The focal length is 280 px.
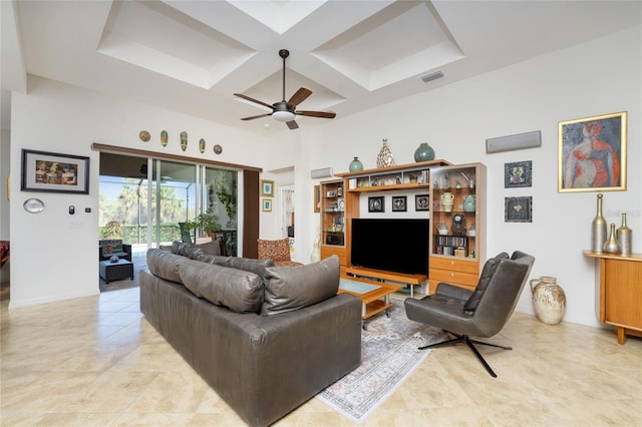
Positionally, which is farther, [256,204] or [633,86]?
[256,204]

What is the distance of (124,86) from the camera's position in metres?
4.07

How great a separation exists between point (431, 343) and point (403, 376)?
0.69 meters

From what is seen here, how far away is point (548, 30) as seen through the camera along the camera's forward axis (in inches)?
113

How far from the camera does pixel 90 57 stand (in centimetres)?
331

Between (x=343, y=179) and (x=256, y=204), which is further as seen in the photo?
(x=256, y=204)

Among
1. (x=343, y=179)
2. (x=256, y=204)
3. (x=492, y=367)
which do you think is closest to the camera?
(x=492, y=367)

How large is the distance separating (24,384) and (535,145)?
5.30 metres

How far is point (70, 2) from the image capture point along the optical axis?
2434 mm

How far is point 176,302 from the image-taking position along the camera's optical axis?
2.26 meters

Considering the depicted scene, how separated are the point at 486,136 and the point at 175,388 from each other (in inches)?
171

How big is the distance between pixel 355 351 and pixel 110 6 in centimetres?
366

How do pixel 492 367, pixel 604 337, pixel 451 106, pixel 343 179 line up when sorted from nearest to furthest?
pixel 492 367 → pixel 604 337 → pixel 451 106 → pixel 343 179

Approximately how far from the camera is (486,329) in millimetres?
2117

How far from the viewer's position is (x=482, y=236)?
11.8 feet

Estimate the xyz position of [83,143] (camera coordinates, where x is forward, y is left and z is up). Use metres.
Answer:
(4.22, 3.62, 1.07)

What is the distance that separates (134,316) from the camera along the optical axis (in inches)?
131

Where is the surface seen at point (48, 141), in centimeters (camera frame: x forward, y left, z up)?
(393, 388, 102)

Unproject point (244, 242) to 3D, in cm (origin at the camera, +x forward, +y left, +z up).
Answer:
(627, 174, -65)

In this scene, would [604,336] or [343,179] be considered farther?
[343,179]

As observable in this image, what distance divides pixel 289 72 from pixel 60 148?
351 centimetres

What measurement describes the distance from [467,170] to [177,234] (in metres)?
5.19

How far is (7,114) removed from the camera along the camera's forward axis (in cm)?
472
